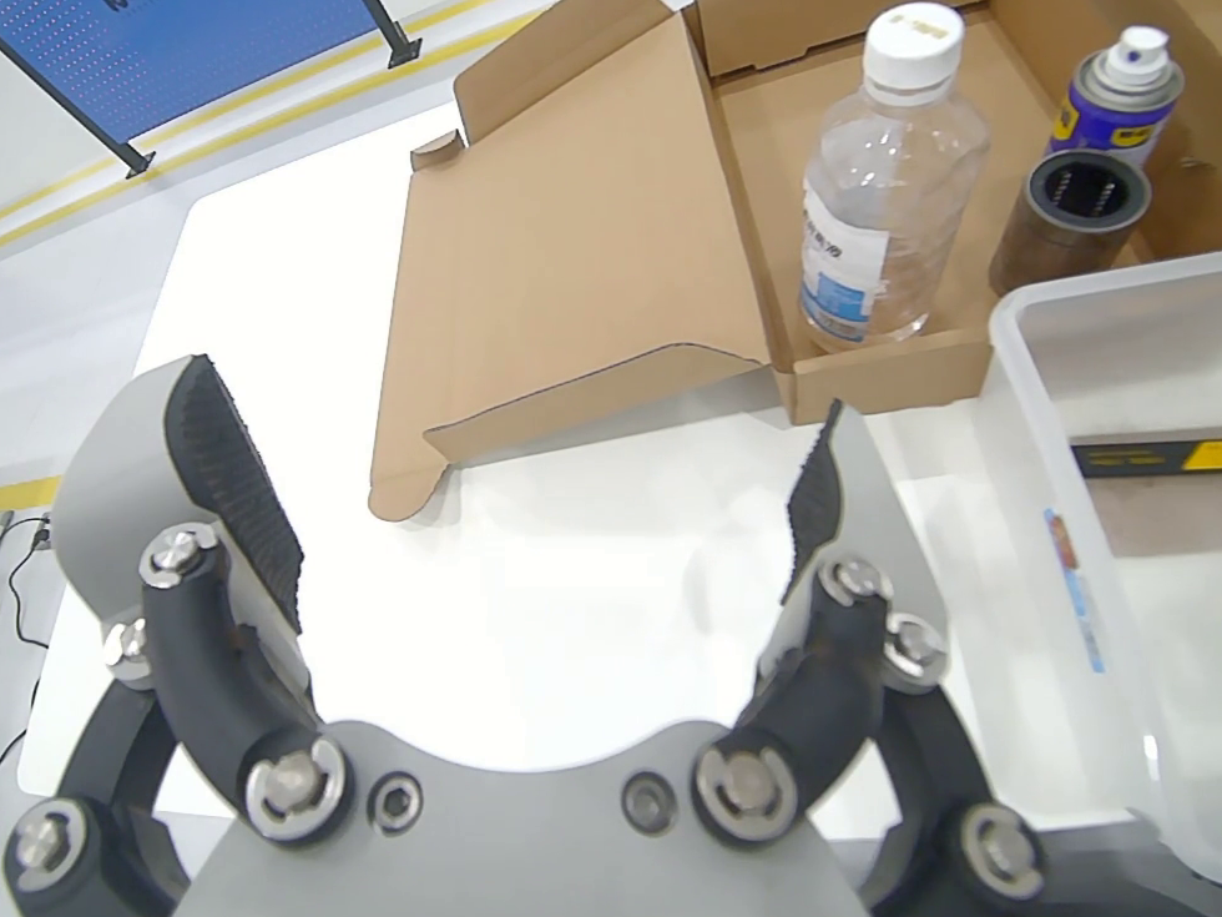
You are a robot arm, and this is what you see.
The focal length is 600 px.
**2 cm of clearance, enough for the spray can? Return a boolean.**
false

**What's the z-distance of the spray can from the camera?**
25.1 cm

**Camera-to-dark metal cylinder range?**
25.9 cm

